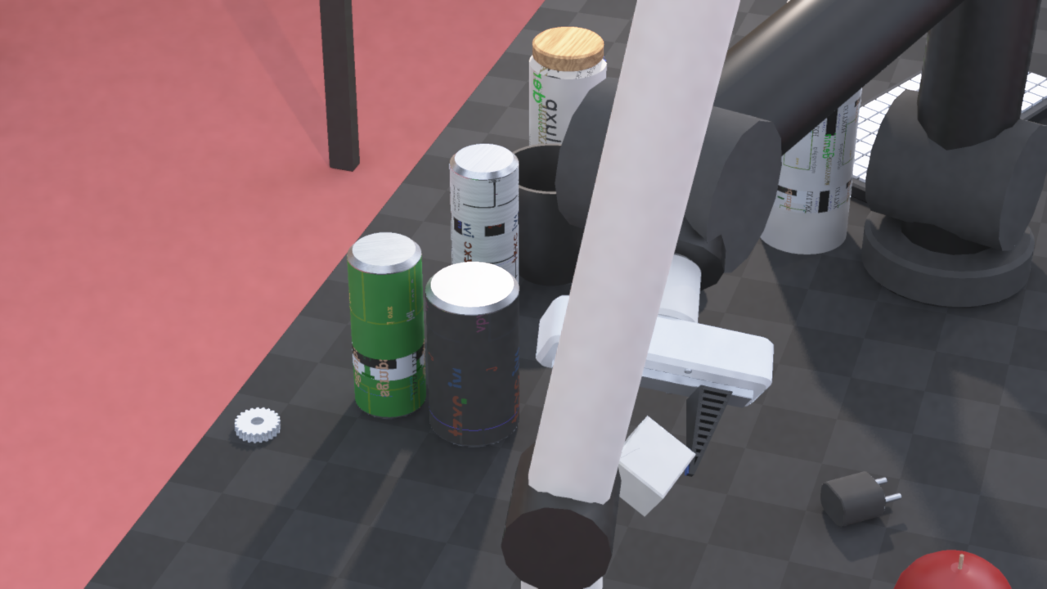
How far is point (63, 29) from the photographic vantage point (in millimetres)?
4194

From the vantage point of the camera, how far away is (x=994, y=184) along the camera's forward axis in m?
1.504

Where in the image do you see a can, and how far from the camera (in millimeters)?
(387, 325), 1391 millimeters

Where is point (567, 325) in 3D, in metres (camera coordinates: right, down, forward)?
(0.022, 0.016, 0.965)

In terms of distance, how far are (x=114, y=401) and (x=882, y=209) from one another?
5.783 feet

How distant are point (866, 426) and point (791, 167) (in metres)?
0.260

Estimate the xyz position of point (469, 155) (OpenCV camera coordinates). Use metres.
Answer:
(-0.041, -0.108, 1.503)

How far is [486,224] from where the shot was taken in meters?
1.500

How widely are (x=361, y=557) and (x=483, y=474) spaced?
0.394ft

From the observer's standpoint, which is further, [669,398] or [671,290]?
[669,398]

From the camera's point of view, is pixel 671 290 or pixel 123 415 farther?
pixel 123 415

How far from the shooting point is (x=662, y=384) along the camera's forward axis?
1.230m

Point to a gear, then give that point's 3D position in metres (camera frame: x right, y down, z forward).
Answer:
(258, 424), at (-0.194, 0.095, 1.423)

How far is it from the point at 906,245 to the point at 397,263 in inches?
17.78

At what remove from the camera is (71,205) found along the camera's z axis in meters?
3.566

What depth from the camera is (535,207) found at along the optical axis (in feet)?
5.066

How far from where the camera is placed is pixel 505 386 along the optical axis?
1.390 metres

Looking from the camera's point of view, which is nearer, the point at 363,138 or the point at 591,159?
the point at 591,159

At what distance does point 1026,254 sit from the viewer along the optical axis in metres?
1.572
